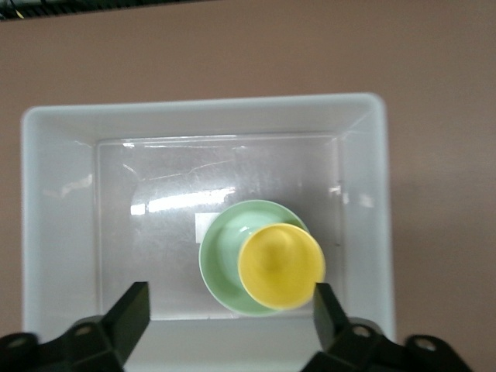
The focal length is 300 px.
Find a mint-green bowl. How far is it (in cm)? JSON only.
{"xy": [243, 217], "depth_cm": 34.7}
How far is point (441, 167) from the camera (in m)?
0.350
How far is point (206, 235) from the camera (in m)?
0.317
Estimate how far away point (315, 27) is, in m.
0.358
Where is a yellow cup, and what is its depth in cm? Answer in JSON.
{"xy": [281, 263], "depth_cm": 31.1}
